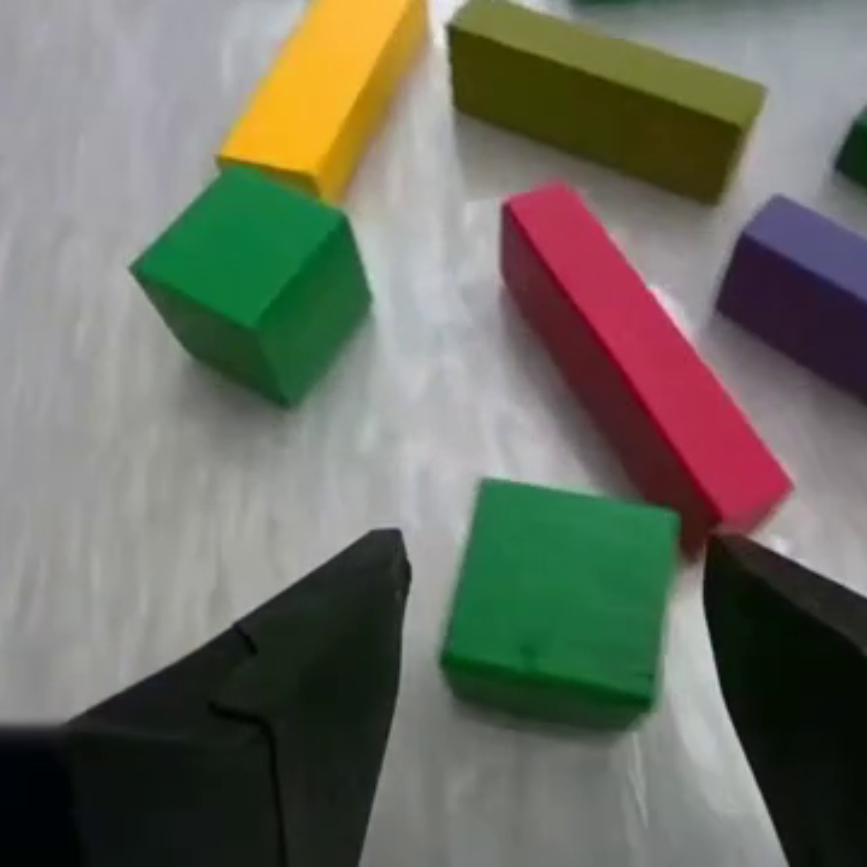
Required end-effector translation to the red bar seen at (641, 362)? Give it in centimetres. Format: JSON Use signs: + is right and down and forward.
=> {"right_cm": 1.6, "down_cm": -1.9, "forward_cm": 4.0}
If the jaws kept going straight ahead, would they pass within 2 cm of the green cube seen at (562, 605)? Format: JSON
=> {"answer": true}
